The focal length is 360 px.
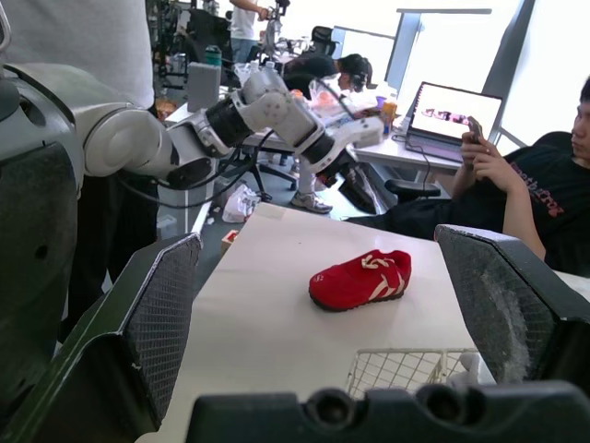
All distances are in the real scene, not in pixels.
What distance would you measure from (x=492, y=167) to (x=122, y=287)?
1.014 m

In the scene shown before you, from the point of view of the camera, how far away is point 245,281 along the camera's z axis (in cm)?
53.2

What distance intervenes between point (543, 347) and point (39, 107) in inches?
11.39

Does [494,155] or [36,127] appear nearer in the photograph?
[36,127]

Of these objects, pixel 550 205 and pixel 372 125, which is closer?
pixel 372 125

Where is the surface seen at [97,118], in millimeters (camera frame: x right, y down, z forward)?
(-162, -83, 292)

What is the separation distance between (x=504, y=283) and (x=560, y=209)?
1.006 metres

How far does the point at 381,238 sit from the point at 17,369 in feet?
1.859

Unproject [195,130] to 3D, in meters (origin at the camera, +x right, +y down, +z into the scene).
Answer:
(-0.122, -0.110, 0.439)

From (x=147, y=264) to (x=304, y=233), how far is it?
59.8 centimetres

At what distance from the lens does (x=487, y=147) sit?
3.084 feet

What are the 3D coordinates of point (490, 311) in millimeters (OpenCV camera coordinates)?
(41, 19, 76)

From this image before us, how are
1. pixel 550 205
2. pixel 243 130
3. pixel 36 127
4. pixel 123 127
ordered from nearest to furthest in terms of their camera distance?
1. pixel 36 127
2. pixel 123 127
3. pixel 243 130
4. pixel 550 205

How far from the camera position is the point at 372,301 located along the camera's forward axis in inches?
20.44

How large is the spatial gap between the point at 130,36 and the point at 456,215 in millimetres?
936

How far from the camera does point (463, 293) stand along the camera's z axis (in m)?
0.089

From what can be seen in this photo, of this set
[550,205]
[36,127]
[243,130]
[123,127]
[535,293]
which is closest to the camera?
[535,293]

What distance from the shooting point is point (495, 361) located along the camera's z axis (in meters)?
0.074

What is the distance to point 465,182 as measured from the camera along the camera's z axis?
1.052 meters

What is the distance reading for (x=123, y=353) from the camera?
61 millimetres

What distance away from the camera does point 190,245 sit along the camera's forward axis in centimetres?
9.6

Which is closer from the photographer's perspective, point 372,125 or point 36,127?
point 36,127

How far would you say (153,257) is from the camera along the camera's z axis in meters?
0.077
